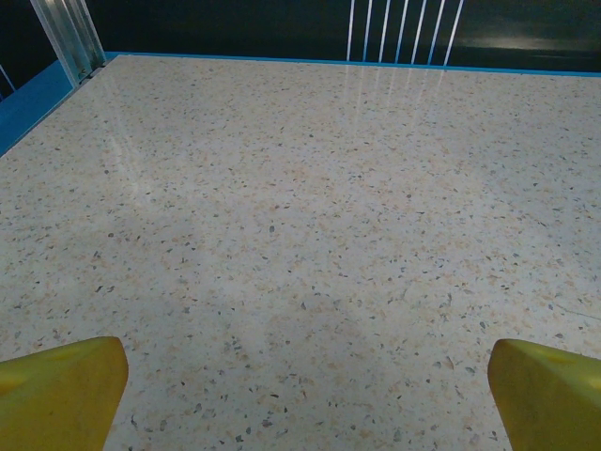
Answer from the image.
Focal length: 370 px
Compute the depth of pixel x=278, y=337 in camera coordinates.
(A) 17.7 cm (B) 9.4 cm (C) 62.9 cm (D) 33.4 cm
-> A
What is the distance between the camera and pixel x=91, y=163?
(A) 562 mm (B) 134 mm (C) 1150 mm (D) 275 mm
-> D
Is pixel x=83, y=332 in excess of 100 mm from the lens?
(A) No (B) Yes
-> B
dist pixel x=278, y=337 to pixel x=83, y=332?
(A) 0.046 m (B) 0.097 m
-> B
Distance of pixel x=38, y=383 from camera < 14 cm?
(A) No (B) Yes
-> B
